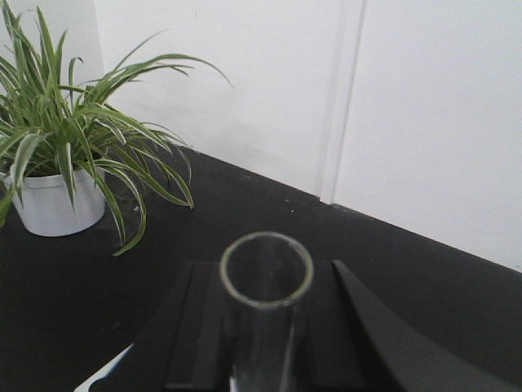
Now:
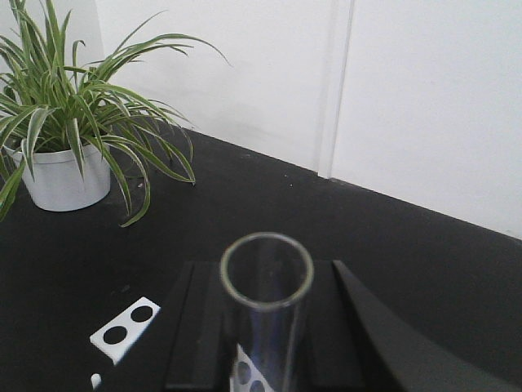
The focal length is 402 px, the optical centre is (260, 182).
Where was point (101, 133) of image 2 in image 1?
[95, 157]
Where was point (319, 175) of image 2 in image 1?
[321, 200]
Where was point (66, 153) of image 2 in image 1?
[58, 178]
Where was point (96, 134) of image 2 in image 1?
[89, 159]
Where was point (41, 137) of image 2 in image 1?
[32, 161]
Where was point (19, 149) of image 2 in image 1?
[9, 174]
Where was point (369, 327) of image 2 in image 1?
on the gripper
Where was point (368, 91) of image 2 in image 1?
[374, 116]
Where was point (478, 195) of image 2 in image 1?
[488, 228]
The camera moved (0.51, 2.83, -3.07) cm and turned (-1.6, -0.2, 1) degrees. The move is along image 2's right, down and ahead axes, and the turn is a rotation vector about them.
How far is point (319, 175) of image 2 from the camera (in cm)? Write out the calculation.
Same point in image 1: (321, 200)
Lens distortion: small
With the camera's turn undone = (321, 200) rotated by (1.6, 0.2, -1) degrees = (323, 188)
Shift in y = 188 − 175 = 13 px
Pixels from centre = 188 − 182 = 6 px
Depth = (focal length × move down − pixels from centre × move ahead) ÷ shift = (402 × 2.83 − 6 × (-3.07)) ÷ 13 = (1137.66 − (-18.42)) ÷ 13 = 1156.08 ÷ 13 = 88.9 cm
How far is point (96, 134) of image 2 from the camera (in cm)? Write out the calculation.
Same point in image 1: (89, 159)
Lens distortion: small
With the camera's turn undone = (89, 159) rotated by (1.6, 0.2, -1) degrees = (90, 151)
Shift in y = 151 − 134 = 17 px
Pixels from centre = 151 − 182 = -31 px
Depth = (focal length × move down − pixels from centre × move ahead) ÷ shift = (402 × 2.83 − (-31) × (-3.07)) ÷ 17 = (1137.66 − 95.17) ÷ 17 = 1042.49 ÷ 17 = 61.3 cm
